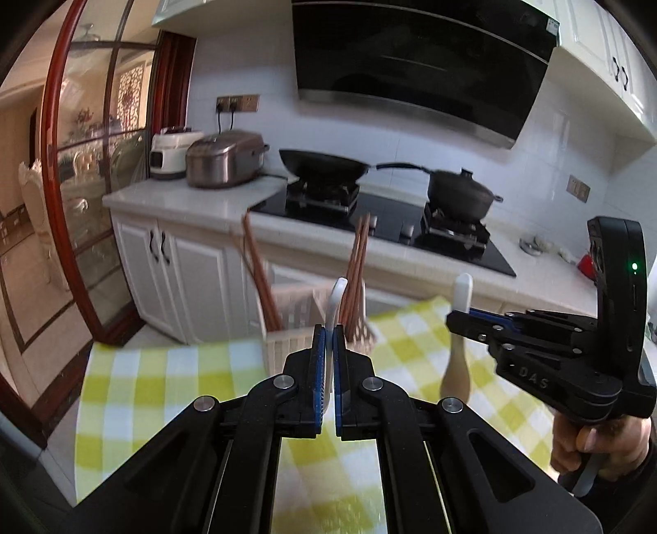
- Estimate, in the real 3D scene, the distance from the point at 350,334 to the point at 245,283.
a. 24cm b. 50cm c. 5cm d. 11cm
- b. 50cm
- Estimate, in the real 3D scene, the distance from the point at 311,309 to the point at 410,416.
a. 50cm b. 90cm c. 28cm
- c. 28cm
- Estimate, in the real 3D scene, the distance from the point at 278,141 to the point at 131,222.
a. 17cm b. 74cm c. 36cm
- b. 74cm
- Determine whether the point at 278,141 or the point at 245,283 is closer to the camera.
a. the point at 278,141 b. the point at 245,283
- b. the point at 245,283
